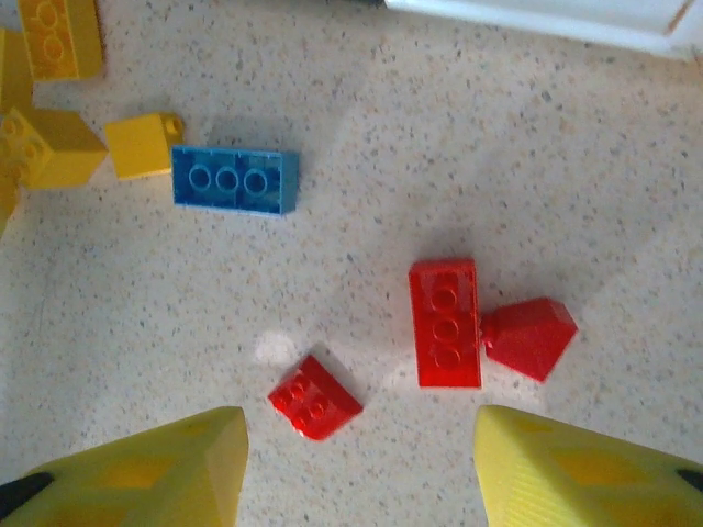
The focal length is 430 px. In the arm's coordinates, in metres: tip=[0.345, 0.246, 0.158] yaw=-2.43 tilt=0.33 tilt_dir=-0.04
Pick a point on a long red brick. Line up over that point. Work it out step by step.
Long red brick: at (446, 322)
Spot straight below the gripper: (419, 281)
Offset right in the image ~ 0.013 m
Offset up in the image ~ -0.020 m
Image right, in the arm's axes = (cos(yaw), sin(yaw)) = (cos(-2.43), sin(-2.43)) = (-0.757, -0.653)
Image up, in the arm's axes = (-sin(yaw), cos(yaw)) = (0.653, -0.757)
Move = offset right * image right + offset up * image up = 0.013 * (-0.757, -0.653) + (-0.020) * (0.653, -0.757) = (-0.023, 0.007) m
Target = tip + move = (0.345, 0.246) + (-0.023, 0.007) = (0.322, 0.253) m
Length of the move = sqrt((-0.023)**2 + 0.007**2) = 0.024 m
Lined up before the move (within 0.02 m)? 0.024 >= 0.02, so no
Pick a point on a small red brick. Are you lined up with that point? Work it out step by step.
Small red brick: at (315, 397)
Spot straight below the gripper: (419, 281)
Offset right in the image ~ -0.058 m
Offset up in the image ~ -0.074 m
Image right, in the arm's axes = (cos(yaw), sin(yaw)) = (cos(-2.43), sin(-2.43)) = (-0.757, -0.653)
Image up, in the arm's axes = (-sin(yaw), cos(yaw)) = (0.653, -0.757)
Move = offset right * image right + offset up * image up = -0.058 * (-0.757, -0.653) + (-0.074) * (0.653, -0.757) = (-0.004, 0.094) m
Target = tip + move = (0.345, 0.246) + (-0.004, 0.094) = (0.341, 0.340) m
Length of the move = sqrt((-0.004)**2 + 0.094**2) = 0.094 m
Lined up (within 0.02 m)? 0.094 >= 0.02, so no
